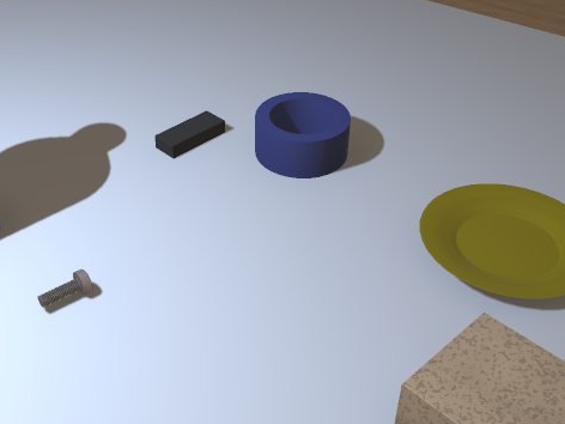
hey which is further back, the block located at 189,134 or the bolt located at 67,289 The block
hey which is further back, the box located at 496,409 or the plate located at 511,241 The plate
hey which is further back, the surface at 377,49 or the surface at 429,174 The surface at 377,49
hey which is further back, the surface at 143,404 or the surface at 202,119 The surface at 202,119
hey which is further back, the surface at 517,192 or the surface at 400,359 The surface at 517,192
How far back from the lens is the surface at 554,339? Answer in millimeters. 686 millimeters
